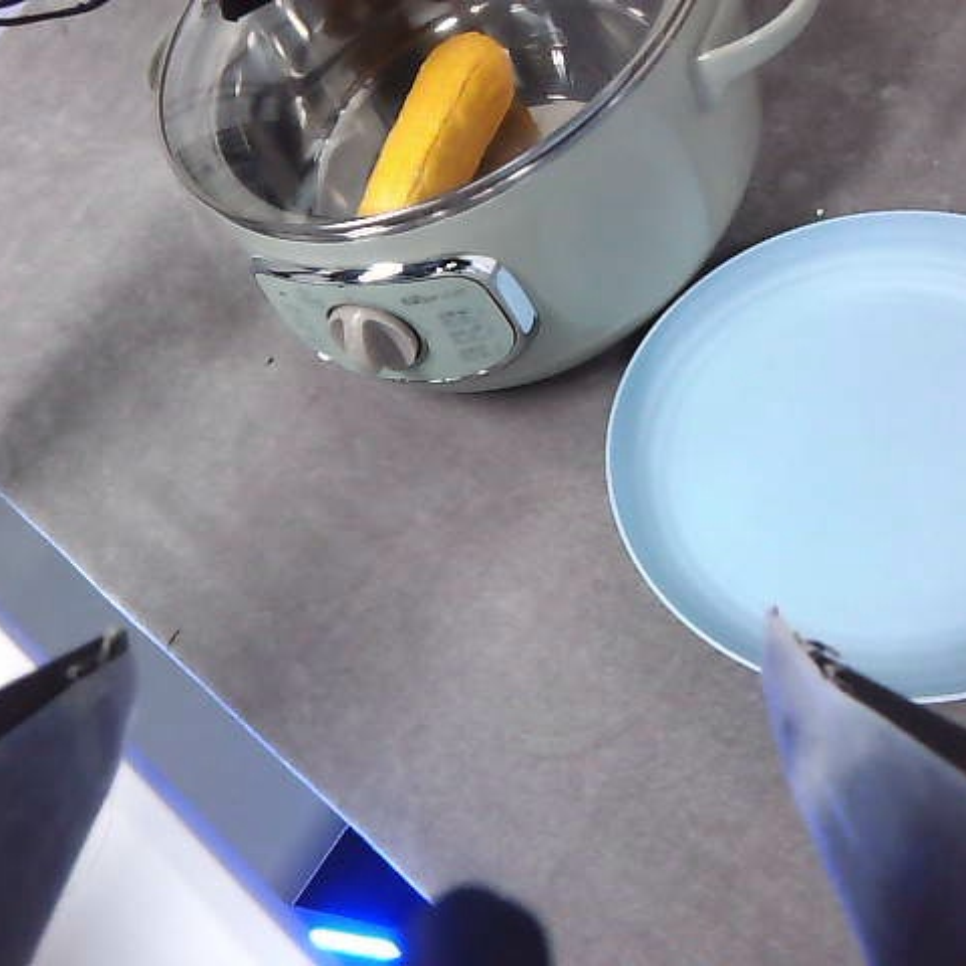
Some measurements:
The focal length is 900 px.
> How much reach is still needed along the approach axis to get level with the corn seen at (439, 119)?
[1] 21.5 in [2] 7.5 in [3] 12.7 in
3
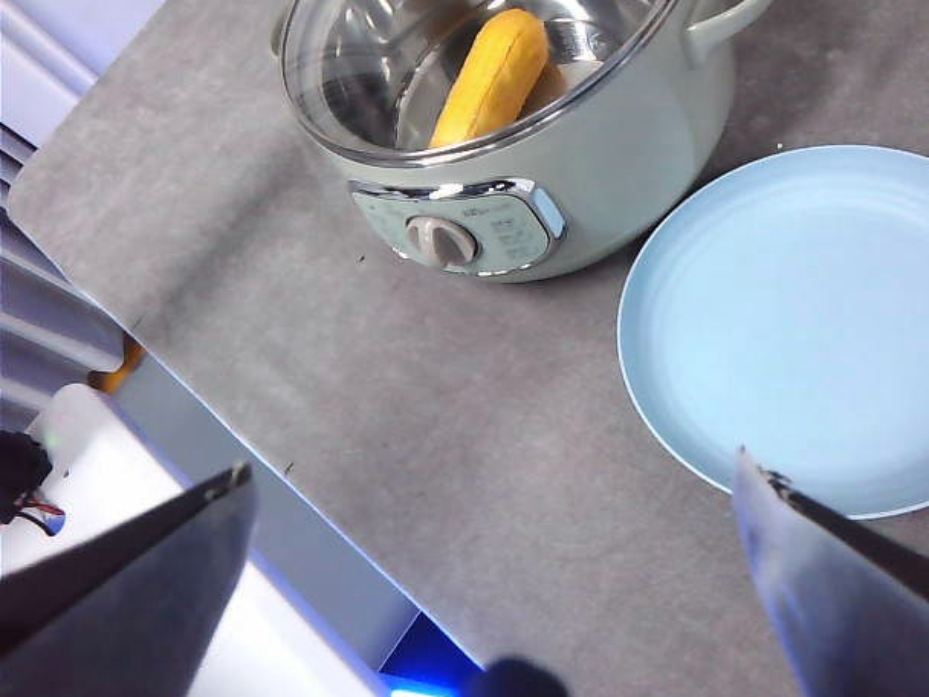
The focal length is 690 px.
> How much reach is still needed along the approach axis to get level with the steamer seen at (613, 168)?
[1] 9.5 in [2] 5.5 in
1
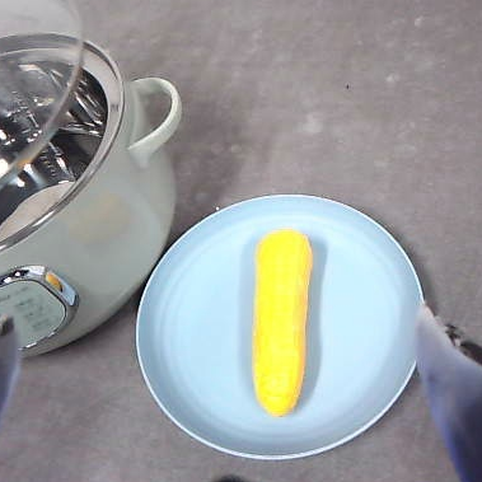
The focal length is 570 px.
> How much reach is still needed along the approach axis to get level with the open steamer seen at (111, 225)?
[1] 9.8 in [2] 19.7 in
1
